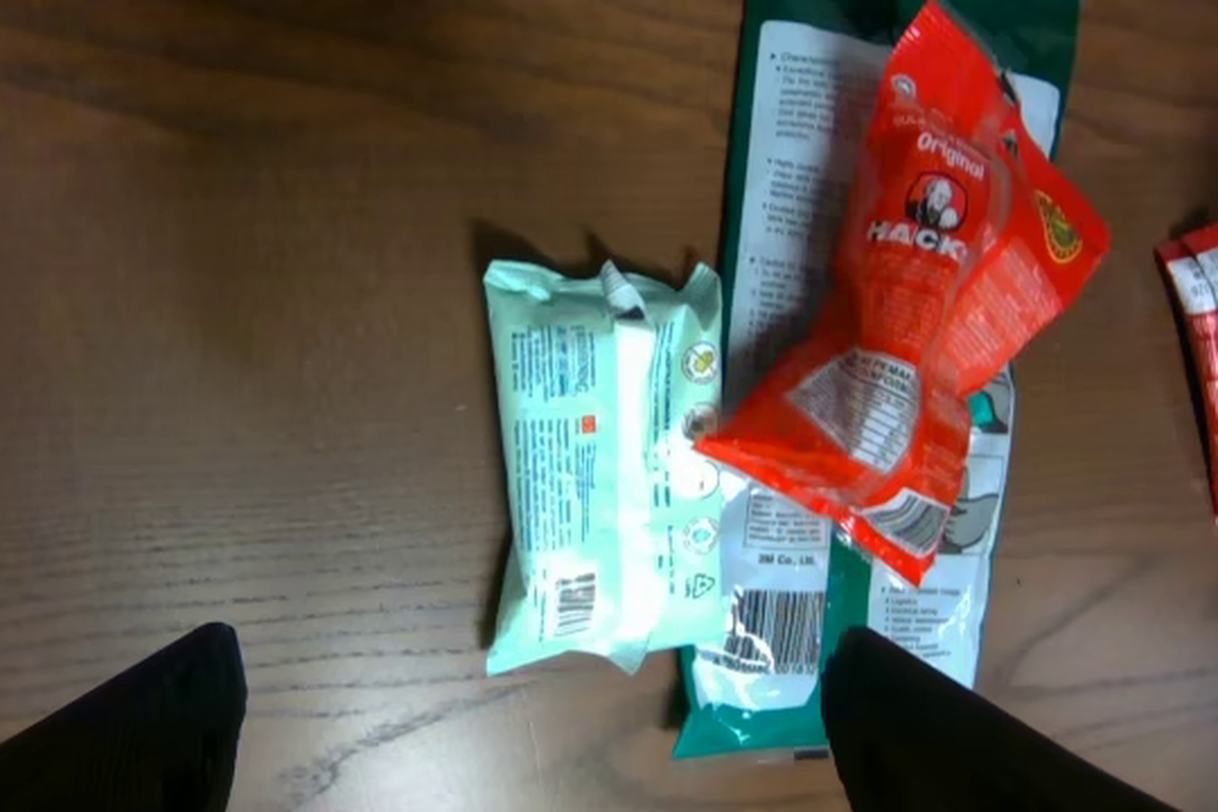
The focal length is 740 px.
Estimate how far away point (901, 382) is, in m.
0.210
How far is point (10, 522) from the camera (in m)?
0.205
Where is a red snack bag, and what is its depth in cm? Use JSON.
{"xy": [971, 246], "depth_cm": 21.2}
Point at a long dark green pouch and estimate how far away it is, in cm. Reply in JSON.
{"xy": [806, 589], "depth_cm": 26.4}
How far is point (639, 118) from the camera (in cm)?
24.4
